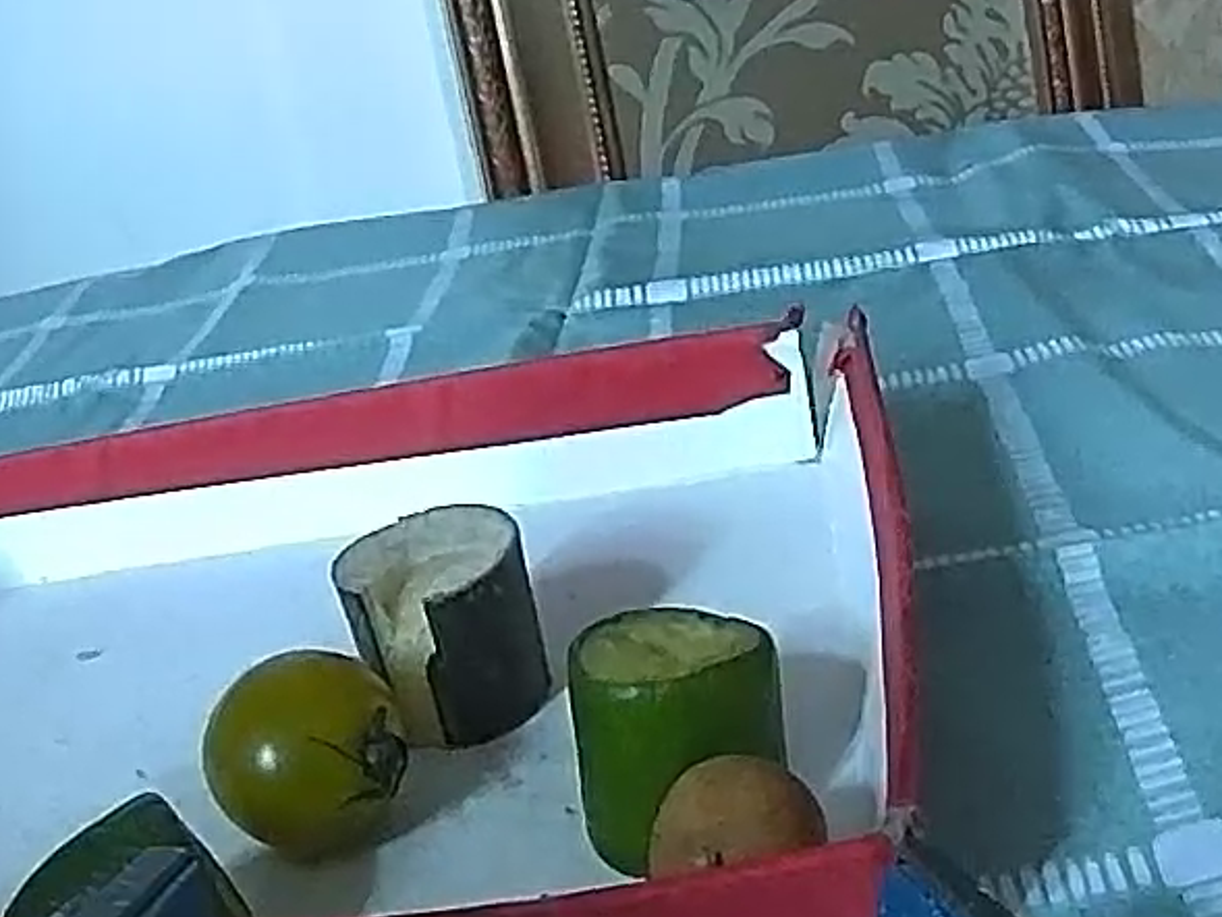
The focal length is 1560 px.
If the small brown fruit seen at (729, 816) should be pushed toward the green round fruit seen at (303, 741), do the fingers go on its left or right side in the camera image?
right
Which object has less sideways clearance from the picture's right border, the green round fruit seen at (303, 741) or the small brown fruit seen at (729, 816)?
the small brown fruit
